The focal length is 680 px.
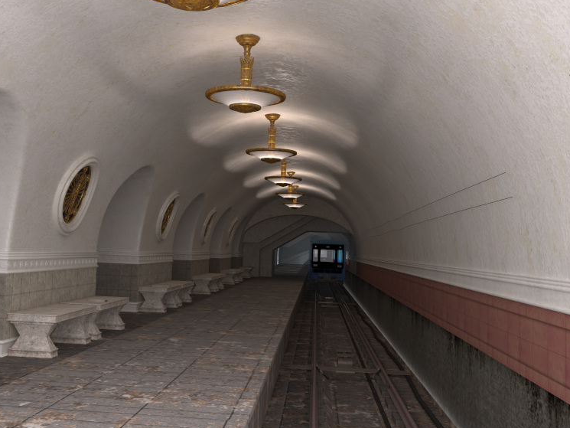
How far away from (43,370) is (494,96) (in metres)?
5.29

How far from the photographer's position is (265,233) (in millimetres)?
33316

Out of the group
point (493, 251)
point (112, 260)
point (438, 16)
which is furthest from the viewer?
point (112, 260)

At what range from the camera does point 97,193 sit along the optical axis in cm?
1063

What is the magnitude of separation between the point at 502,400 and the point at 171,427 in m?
4.00

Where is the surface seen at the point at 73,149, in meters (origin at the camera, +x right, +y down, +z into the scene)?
(-2.83, -0.86, 8.90)

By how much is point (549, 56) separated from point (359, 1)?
7.61ft

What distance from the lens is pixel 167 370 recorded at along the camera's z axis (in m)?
7.53

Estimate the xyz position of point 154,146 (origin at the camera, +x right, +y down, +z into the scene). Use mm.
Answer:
(-2308, -1194, 11900)

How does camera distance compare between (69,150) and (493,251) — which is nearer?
(493,251)

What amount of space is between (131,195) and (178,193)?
202 cm

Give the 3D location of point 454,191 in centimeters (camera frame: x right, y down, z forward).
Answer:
(217, -29, 884)

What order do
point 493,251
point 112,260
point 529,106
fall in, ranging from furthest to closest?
point 112,260, point 493,251, point 529,106

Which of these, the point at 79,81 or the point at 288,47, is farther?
the point at 288,47

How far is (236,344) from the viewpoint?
9.75 metres

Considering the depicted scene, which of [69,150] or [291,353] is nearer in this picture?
[69,150]

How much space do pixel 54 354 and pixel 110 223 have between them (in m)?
6.14

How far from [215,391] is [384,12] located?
3.92 m

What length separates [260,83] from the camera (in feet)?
35.4

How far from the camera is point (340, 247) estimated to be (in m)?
41.0

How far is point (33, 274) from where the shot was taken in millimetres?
8669

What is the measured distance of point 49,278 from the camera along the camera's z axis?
921 centimetres

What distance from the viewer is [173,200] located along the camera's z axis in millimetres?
15674
